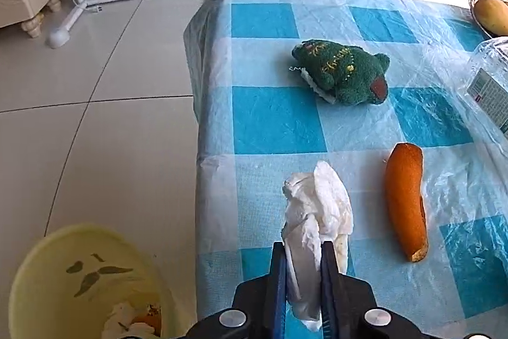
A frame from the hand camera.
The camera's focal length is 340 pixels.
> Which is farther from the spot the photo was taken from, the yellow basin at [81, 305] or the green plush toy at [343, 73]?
yellow basin
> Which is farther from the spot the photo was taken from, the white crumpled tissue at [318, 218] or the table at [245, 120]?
table
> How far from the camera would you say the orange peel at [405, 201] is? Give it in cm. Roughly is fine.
17
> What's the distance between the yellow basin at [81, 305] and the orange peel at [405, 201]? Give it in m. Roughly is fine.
0.48
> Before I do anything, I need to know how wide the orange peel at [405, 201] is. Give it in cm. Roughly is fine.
2
